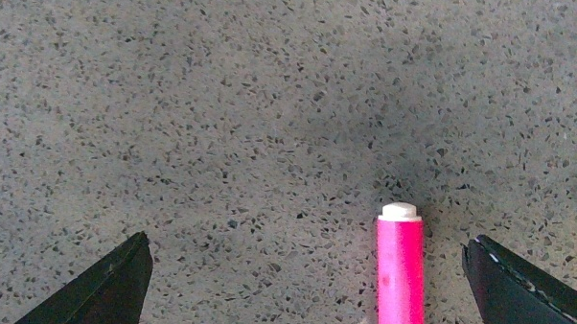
To be level with the pink pen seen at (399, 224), the gripper must still advance 1.1 inches.
With respect to the gripper tips, the lateral displacement of the pink pen is 1.4 inches right.
